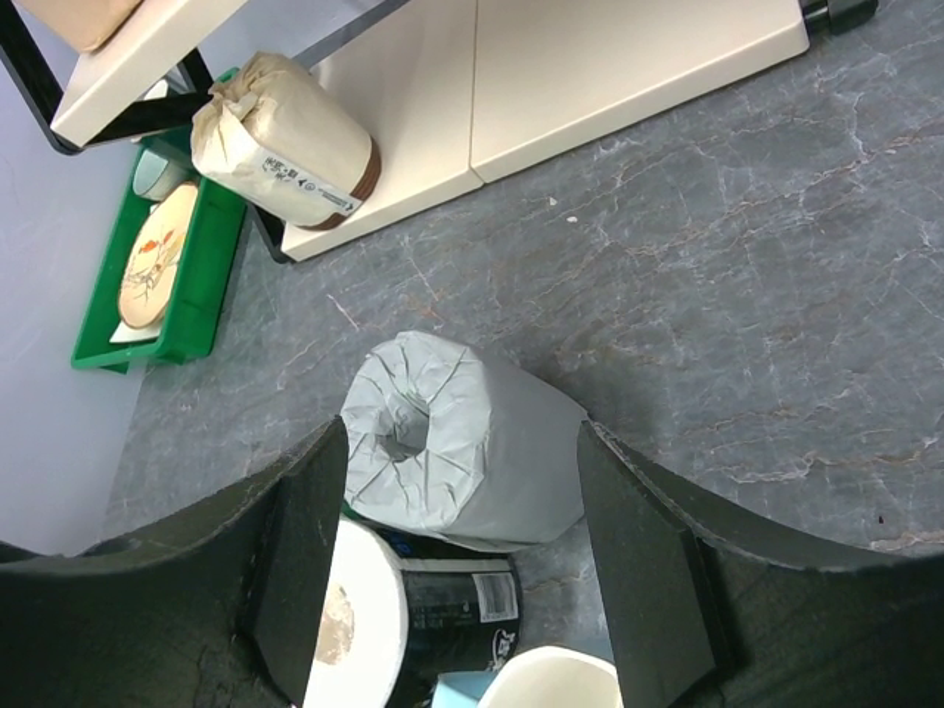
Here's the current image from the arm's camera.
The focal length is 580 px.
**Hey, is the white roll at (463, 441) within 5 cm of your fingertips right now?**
Nope

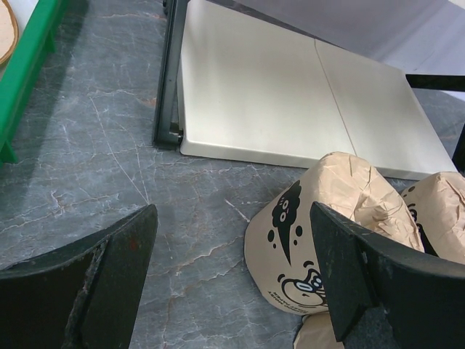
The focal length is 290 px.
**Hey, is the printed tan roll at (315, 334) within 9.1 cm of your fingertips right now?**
Nope

